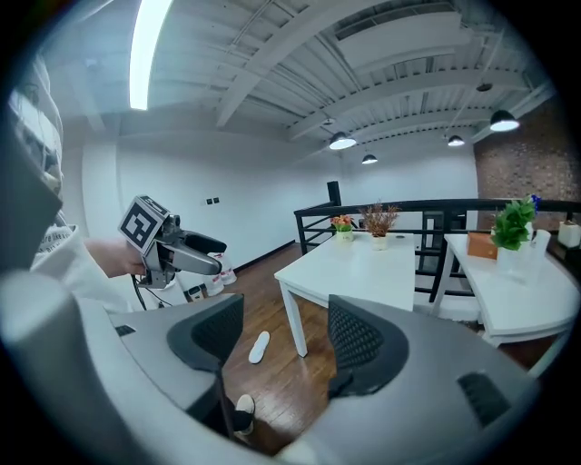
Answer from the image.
* **point (361, 287) distance to camera:** 51 centimetres
* **farther object (point (408, 157) | point (236, 242)):** point (408, 157)
* **farther object (point (181, 291) | point (231, 134)):** point (231, 134)
* **distance from camera to point (269, 262):** 293 centimetres
* **estimated depth of point (185, 121):** 176 centimetres
* **line length point (408, 157) to point (231, 134):** 622 centimetres
